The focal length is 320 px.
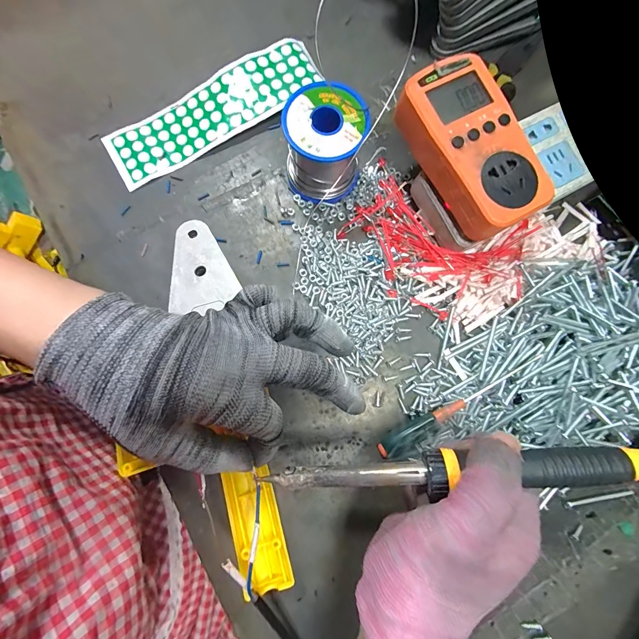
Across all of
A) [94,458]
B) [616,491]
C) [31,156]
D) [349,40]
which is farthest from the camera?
[349,40]

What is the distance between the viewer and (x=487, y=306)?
27.3 centimetres

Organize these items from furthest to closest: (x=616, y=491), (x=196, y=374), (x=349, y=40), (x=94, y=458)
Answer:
(x=349, y=40) > (x=616, y=491) > (x=94, y=458) > (x=196, y=374)

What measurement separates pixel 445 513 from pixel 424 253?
7.67 inches

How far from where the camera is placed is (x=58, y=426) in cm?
23.3

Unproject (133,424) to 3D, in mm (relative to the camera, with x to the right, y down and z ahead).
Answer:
(-90, 50, 152)

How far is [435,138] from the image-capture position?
0.225 metres

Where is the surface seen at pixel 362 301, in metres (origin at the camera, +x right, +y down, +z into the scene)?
(0.038, -0.016, 0.275)

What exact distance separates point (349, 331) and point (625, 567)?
29.2 centimetres

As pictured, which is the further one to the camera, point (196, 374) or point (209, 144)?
point (209, 144)

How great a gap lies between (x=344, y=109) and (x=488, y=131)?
10.7cm

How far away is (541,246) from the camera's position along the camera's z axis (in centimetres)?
27.9

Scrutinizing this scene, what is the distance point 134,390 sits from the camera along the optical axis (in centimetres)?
14.8

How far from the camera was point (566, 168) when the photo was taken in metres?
0.271

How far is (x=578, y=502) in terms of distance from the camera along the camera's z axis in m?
0.256

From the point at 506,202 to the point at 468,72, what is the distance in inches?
4.09

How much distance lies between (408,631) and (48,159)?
44.6 centimetres

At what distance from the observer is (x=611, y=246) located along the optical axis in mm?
296

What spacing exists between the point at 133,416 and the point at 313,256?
0.605ft

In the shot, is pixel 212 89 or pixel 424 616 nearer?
pixel 424 616

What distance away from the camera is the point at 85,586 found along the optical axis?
17.4 cm

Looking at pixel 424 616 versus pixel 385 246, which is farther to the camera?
pixel 385 246

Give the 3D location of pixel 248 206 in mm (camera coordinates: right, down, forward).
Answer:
(-65, -104, 290)
